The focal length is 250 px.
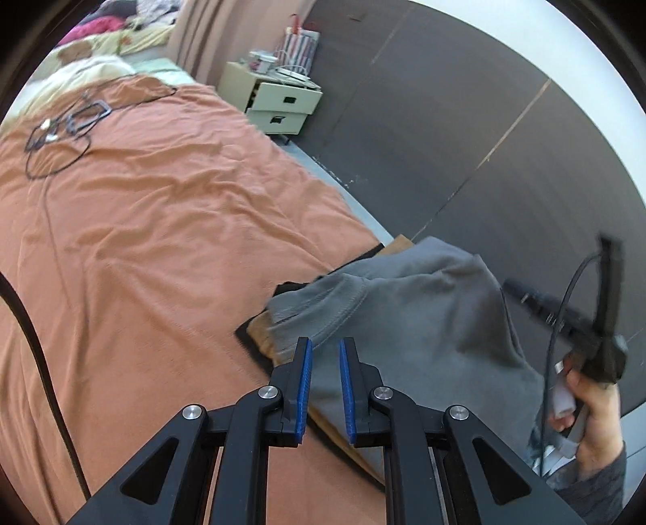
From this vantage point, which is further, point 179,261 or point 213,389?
point 179,261

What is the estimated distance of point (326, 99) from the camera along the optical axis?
3.448 feet

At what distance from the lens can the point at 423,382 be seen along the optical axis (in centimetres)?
18.7

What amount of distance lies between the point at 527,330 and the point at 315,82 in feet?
5.486

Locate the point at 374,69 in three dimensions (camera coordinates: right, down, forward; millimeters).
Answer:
(233, -966, 824)

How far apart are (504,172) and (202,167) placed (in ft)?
3.348

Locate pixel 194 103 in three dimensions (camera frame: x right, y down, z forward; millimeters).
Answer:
(-309, -415, 418)

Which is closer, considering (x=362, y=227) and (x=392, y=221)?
(x=362, y=227)

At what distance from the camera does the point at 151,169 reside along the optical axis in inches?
9.83

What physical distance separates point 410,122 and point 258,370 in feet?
3.639

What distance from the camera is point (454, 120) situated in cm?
75.4

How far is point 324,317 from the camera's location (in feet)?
0.595

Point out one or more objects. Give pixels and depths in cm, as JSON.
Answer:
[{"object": "pale nightstand", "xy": [282, 101], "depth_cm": 94.6}, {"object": "tan board", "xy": [262, 327], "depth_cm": 18.8}, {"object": "orange bedspread", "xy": [141, 242], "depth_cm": 19.3}, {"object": "dark wall", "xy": [484, 141], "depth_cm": 71.9}, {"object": "grey garment", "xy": [424, 307], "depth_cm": 21.6}]

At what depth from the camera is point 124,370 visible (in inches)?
5.04

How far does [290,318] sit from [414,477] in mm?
148

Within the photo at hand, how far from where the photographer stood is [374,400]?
0.071 meters

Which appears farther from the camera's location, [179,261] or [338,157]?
[338,157]

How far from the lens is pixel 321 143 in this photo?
1.196 m
